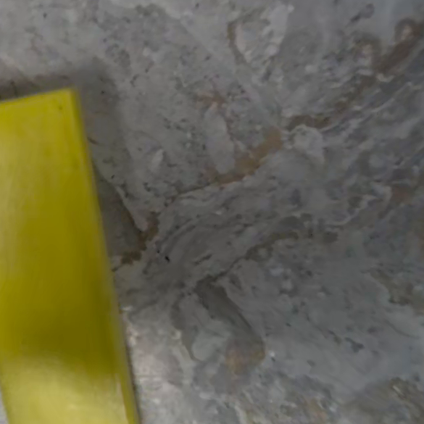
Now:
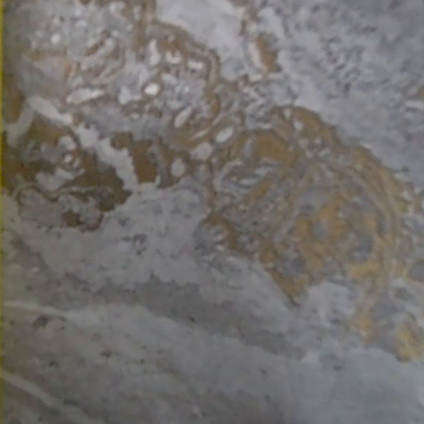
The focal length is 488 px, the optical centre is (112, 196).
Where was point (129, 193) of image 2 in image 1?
out of view
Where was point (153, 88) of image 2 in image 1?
out of view
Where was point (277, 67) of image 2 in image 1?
out of view
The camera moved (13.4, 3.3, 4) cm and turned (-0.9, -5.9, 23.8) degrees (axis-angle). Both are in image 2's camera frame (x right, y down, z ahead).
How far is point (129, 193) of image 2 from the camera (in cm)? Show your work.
Same point in image 1: out of view, so can't triangulate
Estimated depth ≈ 8.5 cm
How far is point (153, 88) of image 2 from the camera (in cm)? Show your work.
Same point in image 1: out of view, so can't triangulate
Estimated depth ≈ 8.0 cm
